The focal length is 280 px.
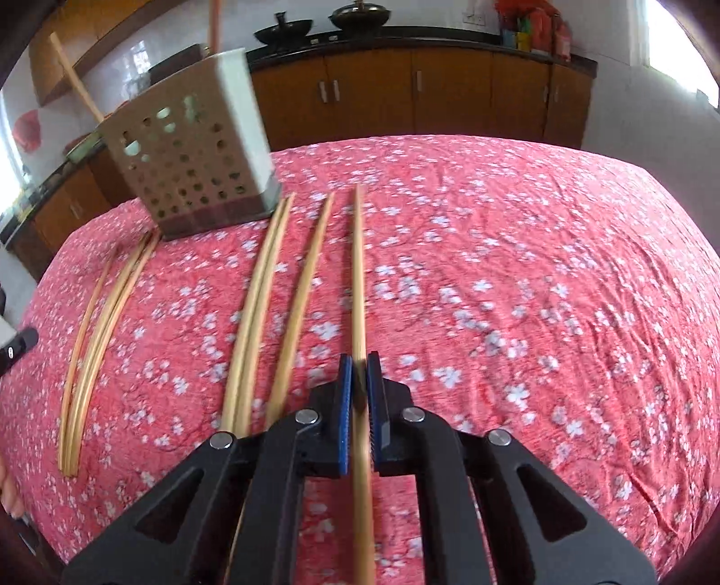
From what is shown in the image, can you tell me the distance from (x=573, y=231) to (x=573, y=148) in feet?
5.88

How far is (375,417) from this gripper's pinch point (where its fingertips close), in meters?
0.06

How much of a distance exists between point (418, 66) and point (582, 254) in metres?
1.26

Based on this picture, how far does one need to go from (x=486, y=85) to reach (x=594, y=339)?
1.44m

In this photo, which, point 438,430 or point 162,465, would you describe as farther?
point 162,465

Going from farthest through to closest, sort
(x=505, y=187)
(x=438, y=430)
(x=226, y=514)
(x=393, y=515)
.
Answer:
(x=505, y=187) > (x=393, y=515) > (x=438, y=430) > (x=226, y=514)

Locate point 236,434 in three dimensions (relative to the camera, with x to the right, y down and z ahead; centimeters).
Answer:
(-5.9, 6.8, 11.1)

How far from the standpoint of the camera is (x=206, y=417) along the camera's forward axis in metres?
0.12

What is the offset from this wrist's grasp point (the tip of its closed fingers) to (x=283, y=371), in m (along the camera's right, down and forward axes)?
(-0.039, 0.003, 0.001)

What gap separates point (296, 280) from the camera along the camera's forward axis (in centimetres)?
17.2

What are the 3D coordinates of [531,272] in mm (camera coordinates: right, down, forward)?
(111, -13, 155)

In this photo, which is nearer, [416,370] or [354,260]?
[416,370]

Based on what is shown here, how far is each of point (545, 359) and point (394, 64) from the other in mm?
1330

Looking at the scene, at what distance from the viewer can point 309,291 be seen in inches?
6.43

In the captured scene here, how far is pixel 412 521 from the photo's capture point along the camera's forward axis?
83 millimetres

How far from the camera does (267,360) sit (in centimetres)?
13.9

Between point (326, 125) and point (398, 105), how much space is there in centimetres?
36.1

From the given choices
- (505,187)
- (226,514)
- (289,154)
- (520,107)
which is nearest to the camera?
(226,514)

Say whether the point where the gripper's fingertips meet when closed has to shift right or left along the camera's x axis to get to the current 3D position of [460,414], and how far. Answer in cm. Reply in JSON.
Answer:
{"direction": "right", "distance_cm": 4.4}

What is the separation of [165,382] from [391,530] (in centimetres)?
14.7

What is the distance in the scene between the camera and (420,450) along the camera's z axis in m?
0.06

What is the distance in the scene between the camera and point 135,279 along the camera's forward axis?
197mm

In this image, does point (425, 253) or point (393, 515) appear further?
point (425, 253)

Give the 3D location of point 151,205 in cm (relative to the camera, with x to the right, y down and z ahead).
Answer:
(-19.4, -8.1, 19.7)

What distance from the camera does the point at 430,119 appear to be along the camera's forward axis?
115.0 centimetres

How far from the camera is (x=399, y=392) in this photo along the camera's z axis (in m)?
0.09

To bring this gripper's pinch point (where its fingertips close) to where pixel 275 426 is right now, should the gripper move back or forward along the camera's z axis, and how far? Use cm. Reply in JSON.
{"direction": "back", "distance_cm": 6.1}
